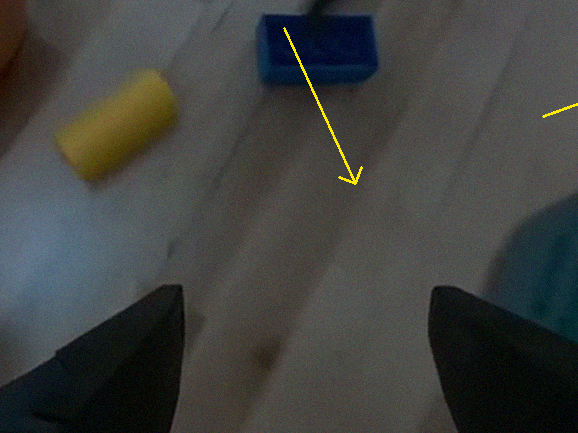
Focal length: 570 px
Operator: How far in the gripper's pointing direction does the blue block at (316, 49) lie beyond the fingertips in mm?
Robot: approximately 231 mm
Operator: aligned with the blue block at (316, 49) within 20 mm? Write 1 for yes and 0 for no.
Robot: 0
